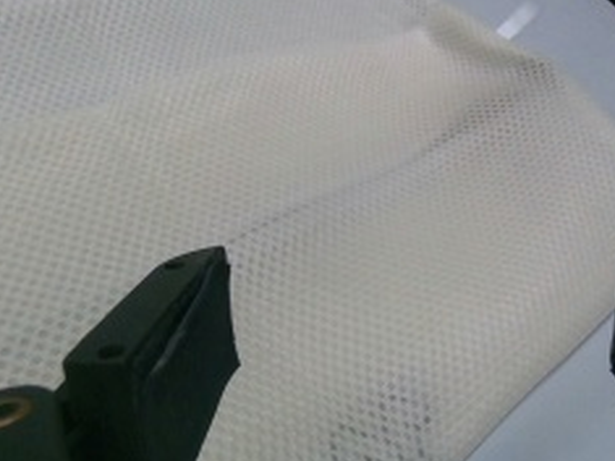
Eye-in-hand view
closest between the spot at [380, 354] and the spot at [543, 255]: the spot at [380, 354]
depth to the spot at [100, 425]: 7.0 cm
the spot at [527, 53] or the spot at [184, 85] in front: the spot at [184, 85]
